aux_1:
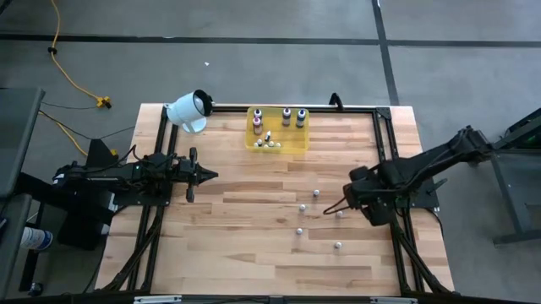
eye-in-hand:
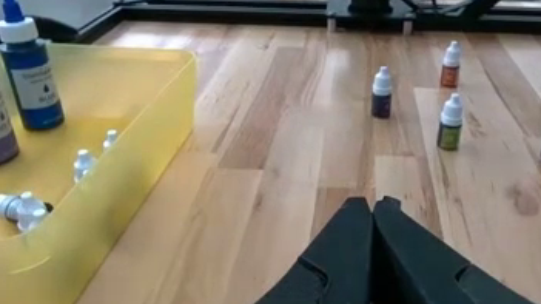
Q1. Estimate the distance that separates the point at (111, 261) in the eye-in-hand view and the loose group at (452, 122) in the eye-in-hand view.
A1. Roughly 27.9 cm in a straight line.

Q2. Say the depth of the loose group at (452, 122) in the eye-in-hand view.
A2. It's roughly 40.5 cm from the lens.

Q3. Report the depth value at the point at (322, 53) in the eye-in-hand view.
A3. 64.3 cm, roughly.

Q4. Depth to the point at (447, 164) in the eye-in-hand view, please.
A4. Maybe 39.7 cm.

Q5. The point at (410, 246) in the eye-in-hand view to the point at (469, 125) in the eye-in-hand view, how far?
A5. Roughly 41.0 cm in a straight line.

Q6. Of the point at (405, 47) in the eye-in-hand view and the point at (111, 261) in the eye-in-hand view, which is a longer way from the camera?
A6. The point at (405, 47) in the eye-in-hand view is the farther one.

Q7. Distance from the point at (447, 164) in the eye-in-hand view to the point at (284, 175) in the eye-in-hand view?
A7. Approximately 13.4 cm.

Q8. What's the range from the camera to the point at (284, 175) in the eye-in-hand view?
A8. It's 39.6 cm away.

